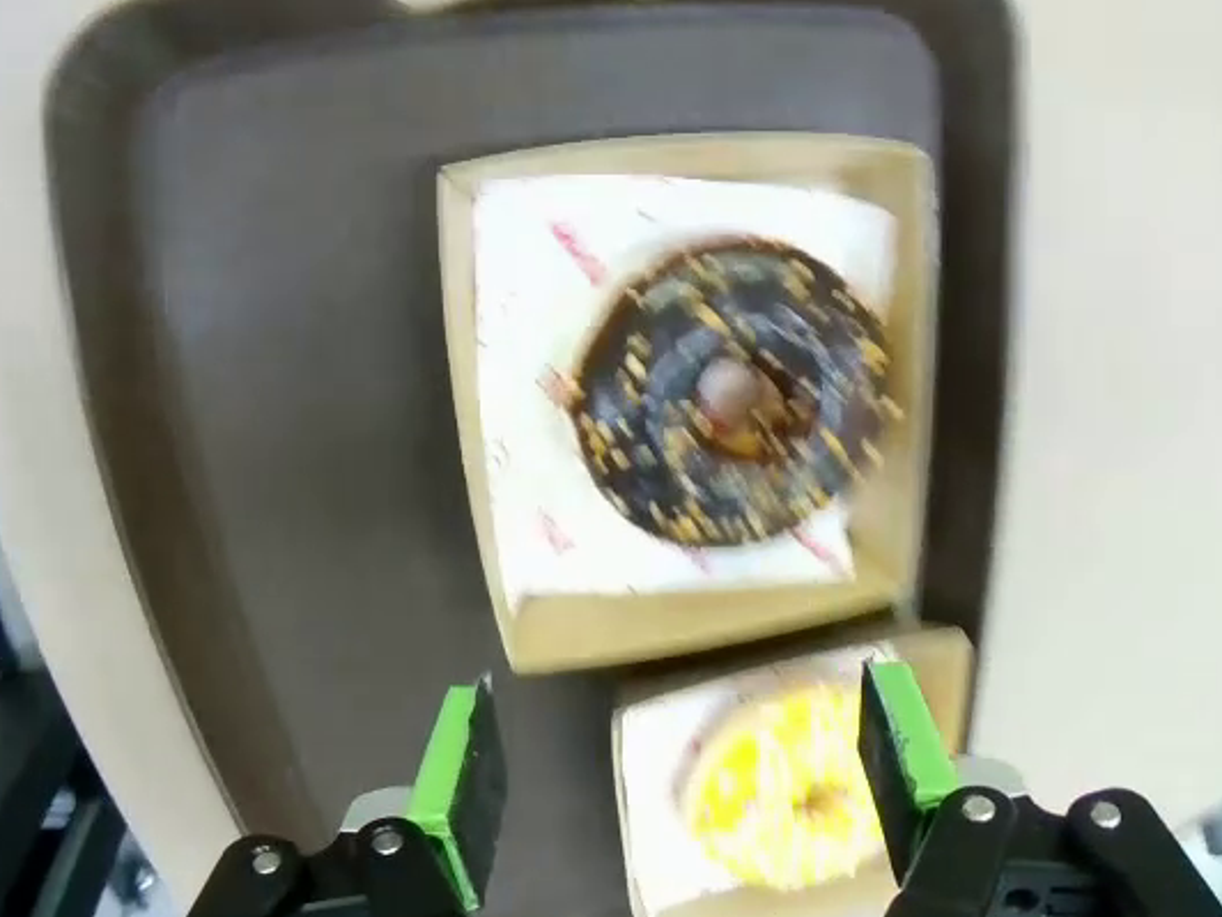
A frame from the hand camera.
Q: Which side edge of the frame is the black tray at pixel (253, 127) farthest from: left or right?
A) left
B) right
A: B) right
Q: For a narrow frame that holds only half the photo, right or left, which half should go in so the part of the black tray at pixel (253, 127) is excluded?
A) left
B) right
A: B) right
